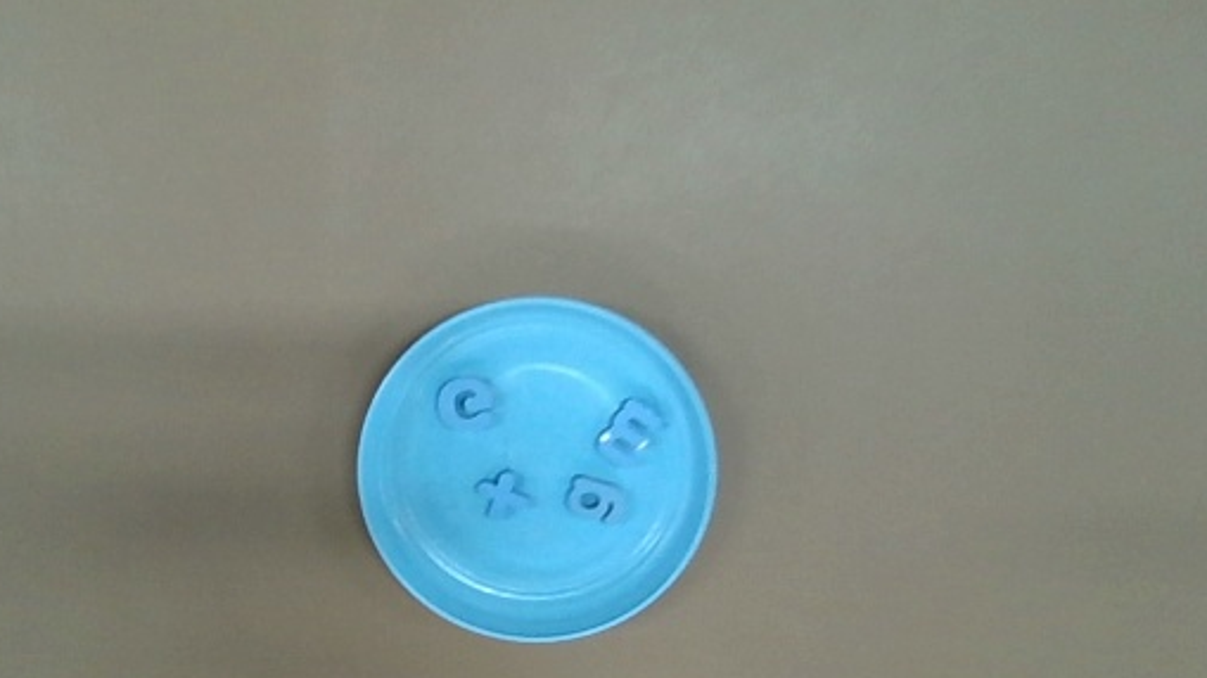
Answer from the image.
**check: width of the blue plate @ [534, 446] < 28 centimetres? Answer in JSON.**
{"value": true}

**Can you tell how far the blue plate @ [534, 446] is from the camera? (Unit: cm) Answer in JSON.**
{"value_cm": 52.4}

